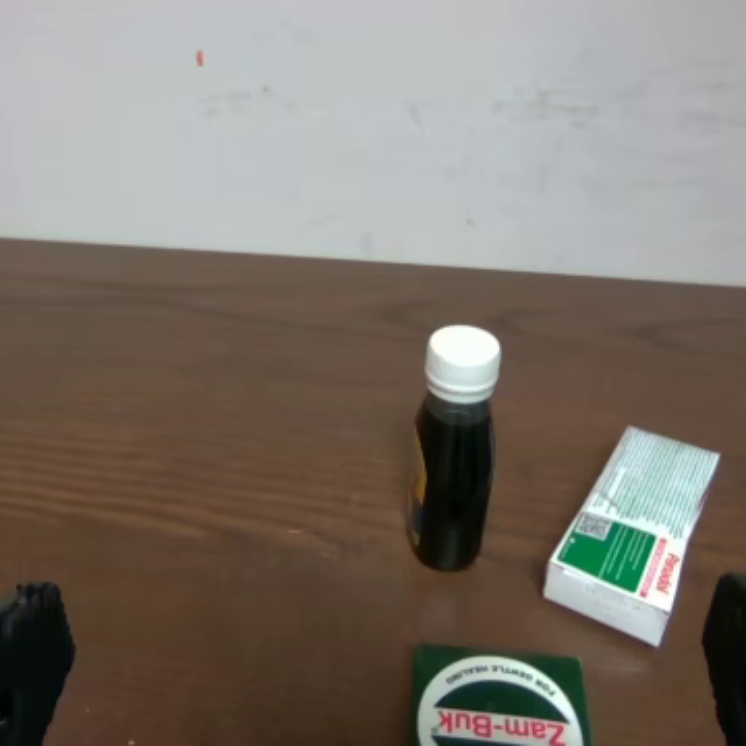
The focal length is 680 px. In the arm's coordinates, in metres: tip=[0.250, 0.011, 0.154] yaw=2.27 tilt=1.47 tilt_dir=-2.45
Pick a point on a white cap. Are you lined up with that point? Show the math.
White cap: pixel (461, 349)
Spot straight below the gripper: below the picture
Offset right in the picture: about 0.039 m
Offset up in the picture: about 0.168 m
Picture right, in the arm's axes = (cos(yaw), sin(yaw)) = (cos(2.27), sin(2.27)) = (-0.644, 0.765)
Picture up, in the arm's axes = (-sin(yaw), cos(yaw)) = (-0.765, -0.644)
Move = offset right * picture right + offset up * picture up = 0.039 * (-0.644, 0.765) + 0.168 * (-0.765, -0.644) = (-0.154, -0.078) m
Goal = tip + move = (0.250, 0.011) + (-0.154, -0.078) = (0.096, -0.067) m
Length of the move = sqrt((-0.154)^2 + (-0.078)^2) = 0.173 m
Lined up (within 0.02 m)? 0.173 >= 0.02, so no
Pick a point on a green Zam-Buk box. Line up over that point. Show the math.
Green Zam-Buk box: pixel (494, 697)
Spot straight below the gripper: below the picture
Offset right in the picture: about 0.052 m
Offset up in the picture: about 0.077 m
Picture right, in the arm's axes = (cos(yaw), sin(yaw)) = (cos(2.27), sin(2.27)) = (-0.644, 0.765)
Picture up, in the arm's axes = (-sin(yaw), cos(yaw)) = (-0.765, -0.644)
Move = offset right * picture right + offset up * picture up = 0.052 * (-0.644, 0.765) + 0.077 * (-0.765, -0.644) = (-0.092, -0.010) m
Goal = tip + move = (0.250, 0.011) + (-0.092, -0.010) = (0.158, 0.001) m
Length of the move = sqrt((-0.092)^2 + (-0.010)^2) = 0.093 m
Already lined up (within 0.02 m)? 0.093 >= 0.02, so no
